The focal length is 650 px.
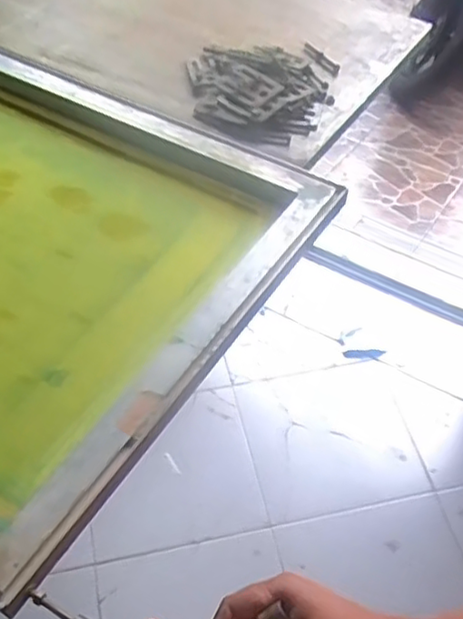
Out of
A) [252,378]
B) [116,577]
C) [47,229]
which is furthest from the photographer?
[252,378]

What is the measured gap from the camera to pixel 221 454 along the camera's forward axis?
155.6 centimetres

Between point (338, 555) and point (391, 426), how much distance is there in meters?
0.37

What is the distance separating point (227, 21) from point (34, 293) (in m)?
0.57

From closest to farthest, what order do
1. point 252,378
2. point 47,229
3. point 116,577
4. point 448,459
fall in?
point 47,229 < point 116,577 < point 448,459 < point 252,378

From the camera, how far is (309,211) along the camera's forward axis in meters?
0.69

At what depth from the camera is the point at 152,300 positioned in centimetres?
64.3

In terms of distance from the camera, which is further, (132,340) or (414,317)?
(414,317)

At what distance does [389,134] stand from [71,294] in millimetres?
2145

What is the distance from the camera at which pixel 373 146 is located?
2442mm

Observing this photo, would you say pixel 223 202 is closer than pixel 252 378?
Yes

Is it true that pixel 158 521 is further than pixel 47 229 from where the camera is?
Yes

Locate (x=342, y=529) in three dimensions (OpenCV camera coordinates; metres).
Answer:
(0.250, 0.493, 1.417)

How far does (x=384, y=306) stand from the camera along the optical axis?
189.8 cm

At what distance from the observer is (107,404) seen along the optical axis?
0.55 m

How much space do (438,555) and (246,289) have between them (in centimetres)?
103.1

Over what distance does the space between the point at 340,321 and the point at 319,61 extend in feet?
3.33

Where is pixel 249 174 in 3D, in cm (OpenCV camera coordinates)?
(1.9, -14.5, 72.5)

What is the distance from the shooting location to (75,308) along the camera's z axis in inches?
24.65

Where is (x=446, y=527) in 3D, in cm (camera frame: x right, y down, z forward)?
(48.3, 48.9, 141.7)

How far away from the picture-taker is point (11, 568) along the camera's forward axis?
1.450 feet

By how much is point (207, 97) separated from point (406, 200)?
1505mm

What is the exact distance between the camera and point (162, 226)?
0.71 meters
